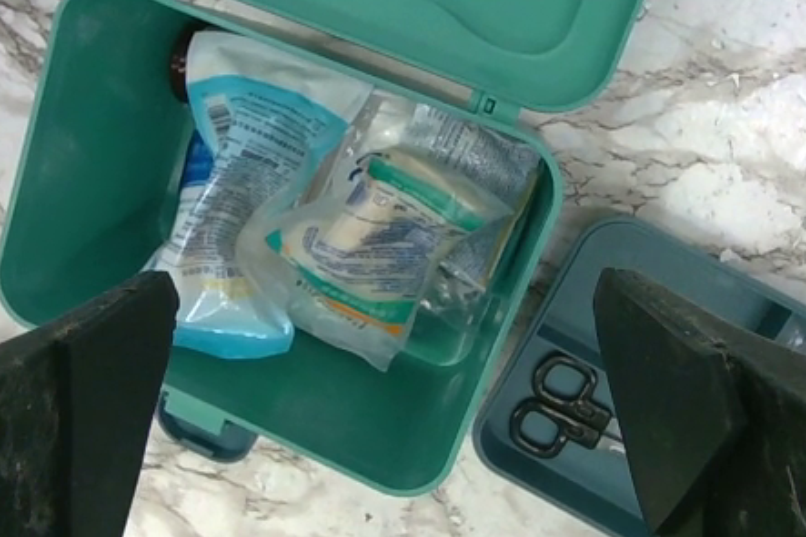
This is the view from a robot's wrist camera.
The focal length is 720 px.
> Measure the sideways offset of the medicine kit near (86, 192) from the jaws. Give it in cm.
15 centimeters left
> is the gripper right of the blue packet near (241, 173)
yes
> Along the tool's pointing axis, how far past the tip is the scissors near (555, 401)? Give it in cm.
about 8 centimeters
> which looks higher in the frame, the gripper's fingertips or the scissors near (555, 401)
the gripper's fingertips
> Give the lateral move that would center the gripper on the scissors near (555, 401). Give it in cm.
9 centimeters right
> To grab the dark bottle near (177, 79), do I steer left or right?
left
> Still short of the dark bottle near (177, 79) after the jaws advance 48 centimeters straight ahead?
no
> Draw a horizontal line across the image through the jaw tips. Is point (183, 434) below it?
yes
